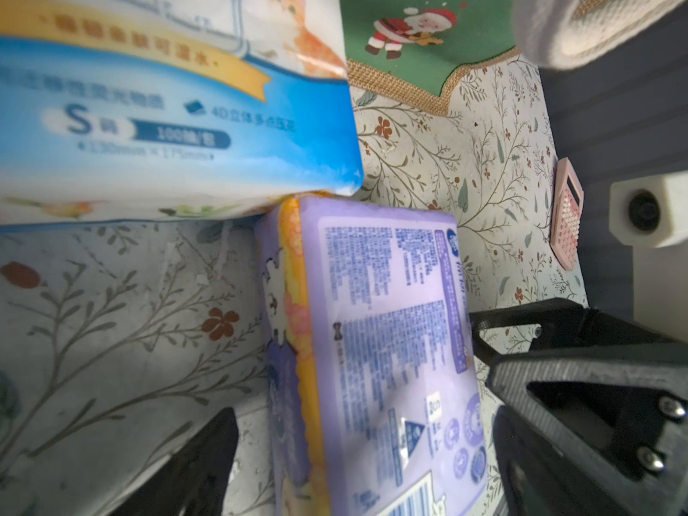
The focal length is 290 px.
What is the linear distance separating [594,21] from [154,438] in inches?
8.34

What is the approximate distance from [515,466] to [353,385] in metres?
0.052

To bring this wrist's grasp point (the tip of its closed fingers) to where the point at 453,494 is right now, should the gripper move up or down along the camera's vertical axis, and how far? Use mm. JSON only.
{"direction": "down", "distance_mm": 44}

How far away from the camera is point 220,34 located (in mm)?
73

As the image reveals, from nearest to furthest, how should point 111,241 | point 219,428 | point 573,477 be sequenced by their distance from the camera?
point 573,477 → point 219,428 → point 111,241

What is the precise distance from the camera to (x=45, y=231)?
0.104 metres

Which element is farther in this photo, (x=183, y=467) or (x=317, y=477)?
(x=317, y=477)

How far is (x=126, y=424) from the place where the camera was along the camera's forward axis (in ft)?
0.363

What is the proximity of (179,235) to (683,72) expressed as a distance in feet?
2.020

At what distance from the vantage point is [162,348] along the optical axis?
0.392 feet

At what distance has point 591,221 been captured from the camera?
47.4 centimetres

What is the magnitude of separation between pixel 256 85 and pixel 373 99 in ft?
0.497

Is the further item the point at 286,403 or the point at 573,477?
the point at 286,403

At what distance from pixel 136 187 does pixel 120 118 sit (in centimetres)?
1.3

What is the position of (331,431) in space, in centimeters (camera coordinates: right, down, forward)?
(-0.4, 5.3, 9.6)

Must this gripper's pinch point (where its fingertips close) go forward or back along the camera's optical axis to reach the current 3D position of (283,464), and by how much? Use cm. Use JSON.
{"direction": "forward", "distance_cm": 1.9}

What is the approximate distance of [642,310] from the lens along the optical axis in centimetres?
14.3

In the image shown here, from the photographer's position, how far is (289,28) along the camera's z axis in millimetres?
85

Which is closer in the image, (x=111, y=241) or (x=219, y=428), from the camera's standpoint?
(x=219, y=428)

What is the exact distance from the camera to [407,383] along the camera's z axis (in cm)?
11.3

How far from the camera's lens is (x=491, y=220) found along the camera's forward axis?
0.294 m

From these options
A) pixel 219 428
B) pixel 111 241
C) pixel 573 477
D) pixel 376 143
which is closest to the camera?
pixel 573 477

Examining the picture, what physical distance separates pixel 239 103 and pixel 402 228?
7.4 cm

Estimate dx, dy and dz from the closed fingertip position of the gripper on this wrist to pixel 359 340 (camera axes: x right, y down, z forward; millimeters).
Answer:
(-1, -22, 9)

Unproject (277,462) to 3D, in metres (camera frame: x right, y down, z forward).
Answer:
(-0.027, 0.080, 0.123)

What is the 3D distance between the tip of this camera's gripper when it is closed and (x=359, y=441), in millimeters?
10

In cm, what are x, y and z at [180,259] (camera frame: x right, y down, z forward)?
(-6.8, 0.0, 12.6)
